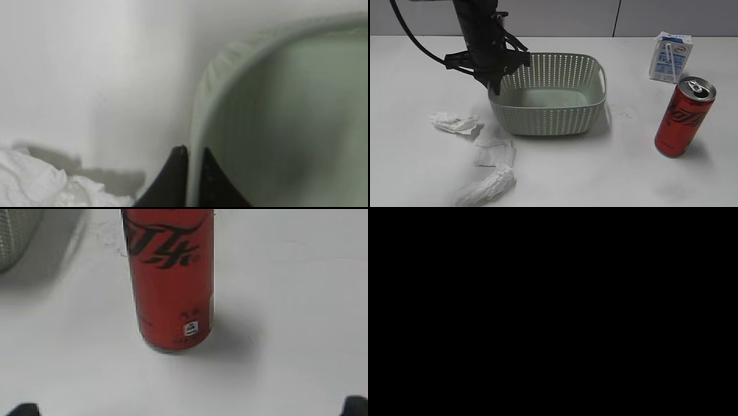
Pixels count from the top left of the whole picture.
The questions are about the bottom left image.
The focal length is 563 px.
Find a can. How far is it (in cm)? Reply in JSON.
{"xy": [165, 245], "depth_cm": 34.4}
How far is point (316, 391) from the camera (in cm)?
39.4
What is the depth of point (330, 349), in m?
0.416
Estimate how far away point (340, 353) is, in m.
0.414
